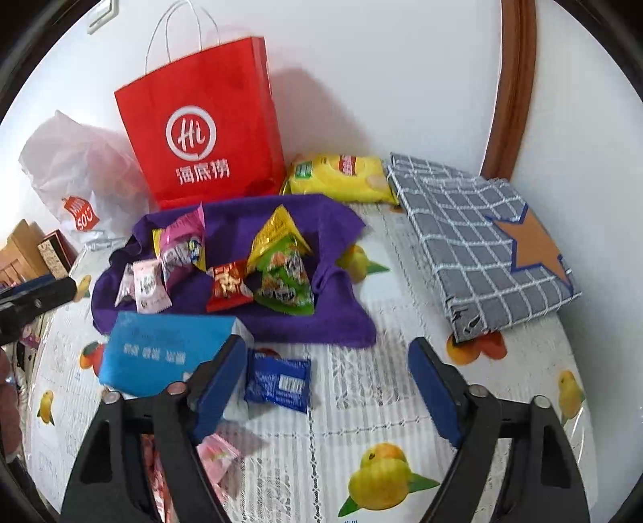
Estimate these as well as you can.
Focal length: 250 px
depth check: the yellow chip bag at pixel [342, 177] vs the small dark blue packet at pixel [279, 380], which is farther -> yellow chip bag
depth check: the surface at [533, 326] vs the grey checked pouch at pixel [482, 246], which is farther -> grey checked pouch at pixel [482, 246]
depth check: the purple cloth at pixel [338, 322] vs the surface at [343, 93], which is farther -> surface at [343, 93]
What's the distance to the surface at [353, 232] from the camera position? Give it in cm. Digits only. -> 32.0
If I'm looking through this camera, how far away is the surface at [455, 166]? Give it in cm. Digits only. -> 46.6
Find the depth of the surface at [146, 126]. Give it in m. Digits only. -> 0.242
